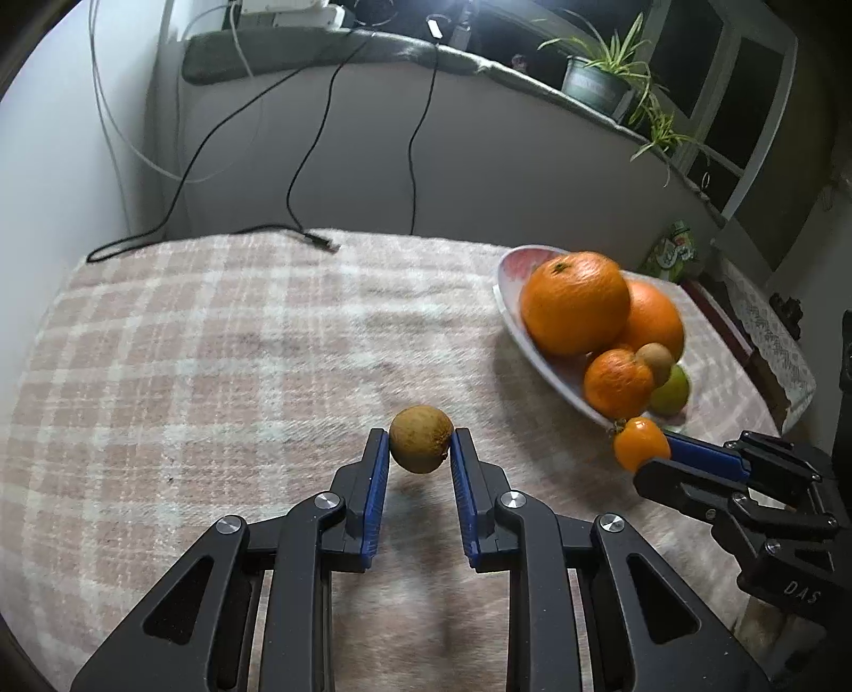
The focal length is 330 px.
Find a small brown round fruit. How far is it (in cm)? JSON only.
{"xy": [421, 431], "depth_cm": 11.6}
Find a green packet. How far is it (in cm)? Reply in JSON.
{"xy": [672, 250], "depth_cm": 70.1}
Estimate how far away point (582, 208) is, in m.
0.60
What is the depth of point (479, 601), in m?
0.10
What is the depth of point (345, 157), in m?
0.41
